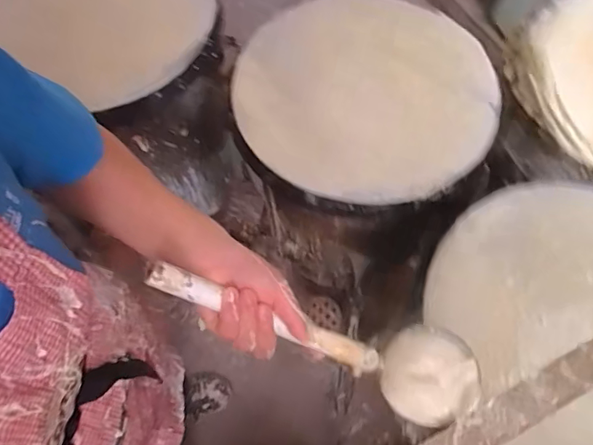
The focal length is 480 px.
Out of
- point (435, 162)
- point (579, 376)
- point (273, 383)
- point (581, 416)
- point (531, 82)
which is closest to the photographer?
point (579, 376)

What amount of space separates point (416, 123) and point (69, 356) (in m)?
0.52

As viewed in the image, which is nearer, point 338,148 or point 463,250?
point 463,250

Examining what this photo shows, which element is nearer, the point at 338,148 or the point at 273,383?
the point at 338,148

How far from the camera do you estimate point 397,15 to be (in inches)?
30.08

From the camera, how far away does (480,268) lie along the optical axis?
603 mm

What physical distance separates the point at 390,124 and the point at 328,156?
9.7cm

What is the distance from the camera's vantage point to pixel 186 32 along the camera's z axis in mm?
874

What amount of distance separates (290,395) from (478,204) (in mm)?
859

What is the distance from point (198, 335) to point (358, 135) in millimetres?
846

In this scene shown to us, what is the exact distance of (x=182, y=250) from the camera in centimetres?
40.4

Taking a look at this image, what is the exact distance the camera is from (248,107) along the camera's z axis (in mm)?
722

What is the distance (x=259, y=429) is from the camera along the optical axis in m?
1.25

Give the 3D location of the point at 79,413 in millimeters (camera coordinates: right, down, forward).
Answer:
(-205, 180, 455)

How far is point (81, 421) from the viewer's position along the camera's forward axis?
0.46m

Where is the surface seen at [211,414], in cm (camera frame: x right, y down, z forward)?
(-21.8, 49.5, 124.7)

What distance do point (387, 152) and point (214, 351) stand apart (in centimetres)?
85.1

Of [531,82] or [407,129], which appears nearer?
[407,129]

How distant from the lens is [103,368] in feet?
1.57

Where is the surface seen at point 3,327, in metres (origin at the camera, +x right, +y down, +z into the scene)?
(-0.169, 0.061, 0.277)

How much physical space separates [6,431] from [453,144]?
589mm

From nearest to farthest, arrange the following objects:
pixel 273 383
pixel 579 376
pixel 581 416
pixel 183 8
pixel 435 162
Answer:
pixel 579 376 < pixel 581 416 < pixel 435 162 < pixel 183 8 < pixel 273 383

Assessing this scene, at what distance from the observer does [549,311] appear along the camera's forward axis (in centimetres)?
55.6
